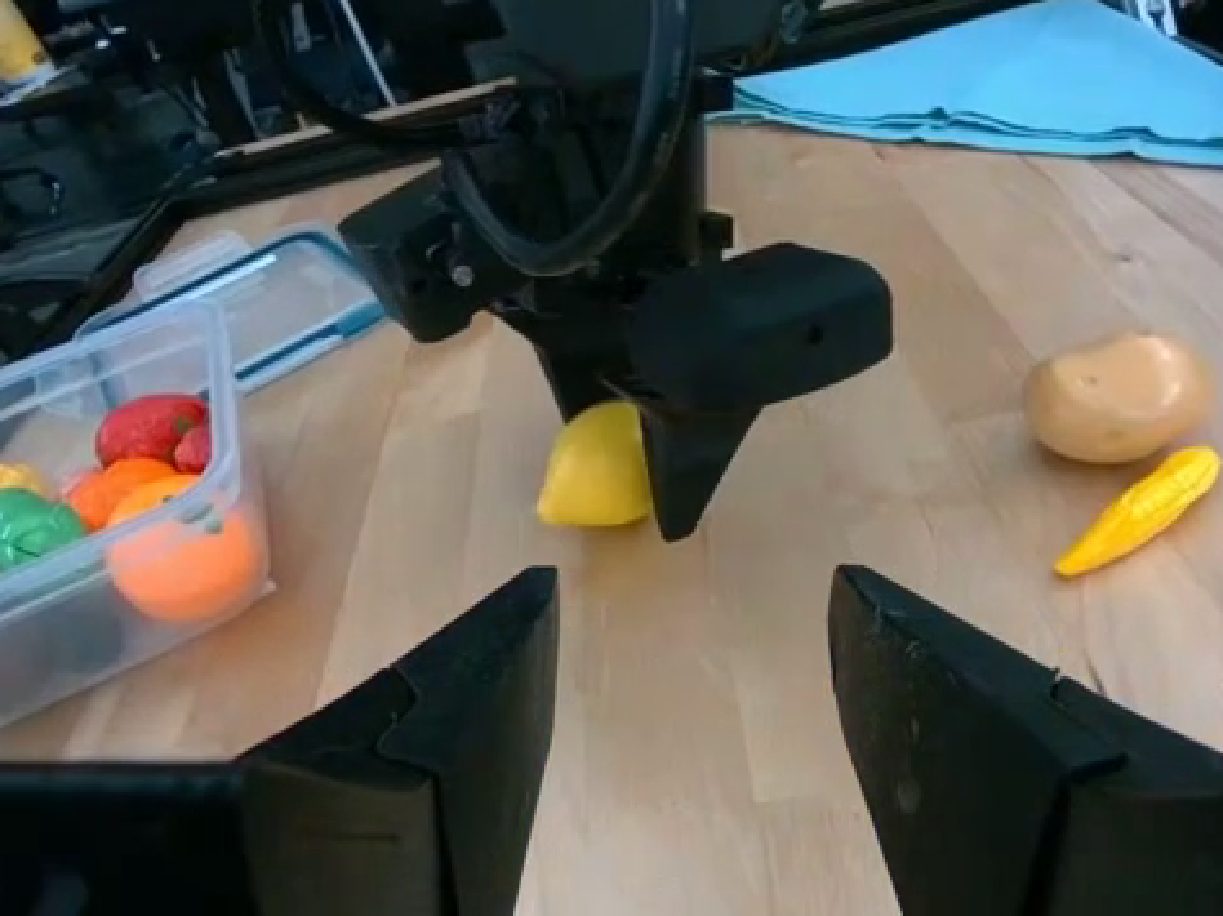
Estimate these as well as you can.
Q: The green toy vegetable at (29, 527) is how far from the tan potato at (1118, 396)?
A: 0.378 meters
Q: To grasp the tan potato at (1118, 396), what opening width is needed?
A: 0.039 meters
